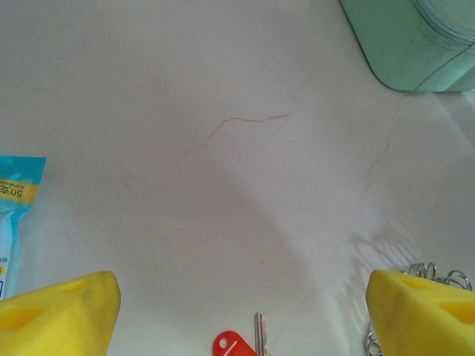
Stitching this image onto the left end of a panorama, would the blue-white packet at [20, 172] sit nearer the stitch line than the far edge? no
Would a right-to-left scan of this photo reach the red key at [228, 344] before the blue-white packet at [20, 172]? yes
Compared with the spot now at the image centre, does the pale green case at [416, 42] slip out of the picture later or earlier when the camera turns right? later
